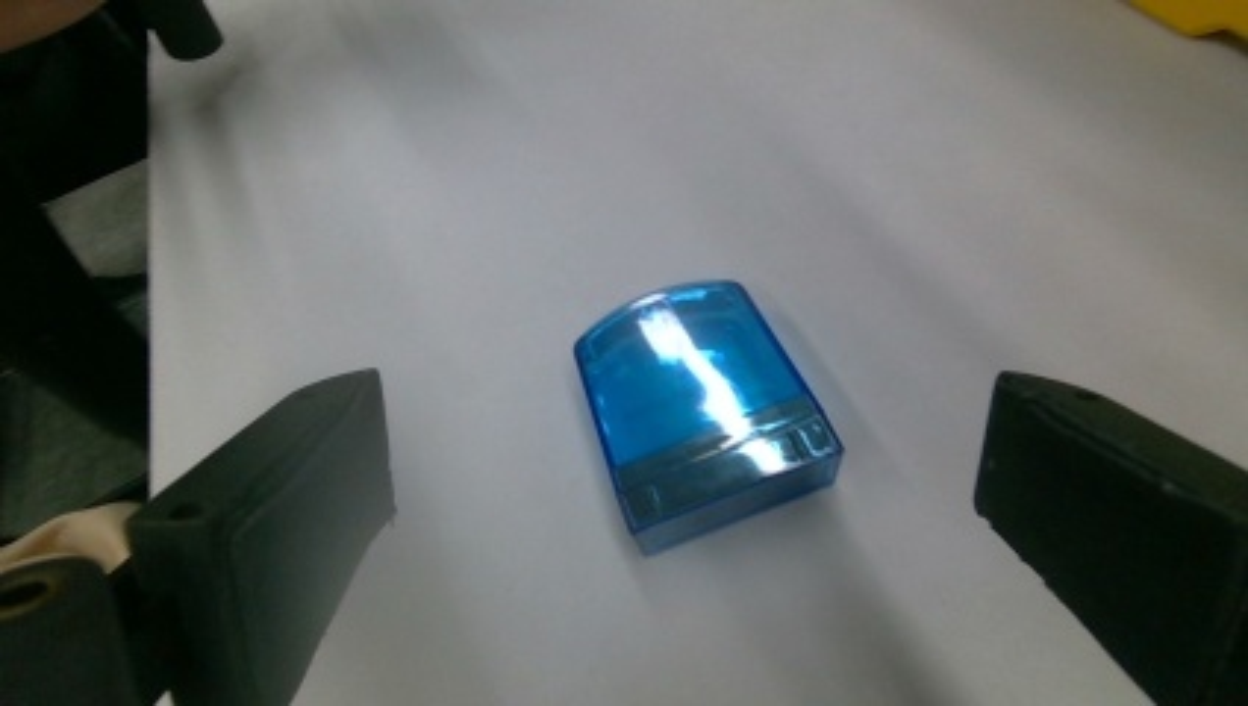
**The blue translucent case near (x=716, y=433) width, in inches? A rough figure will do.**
Approximately 2 inches.

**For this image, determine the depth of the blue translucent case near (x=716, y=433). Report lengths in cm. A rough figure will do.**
Approximately 14 centimeters.

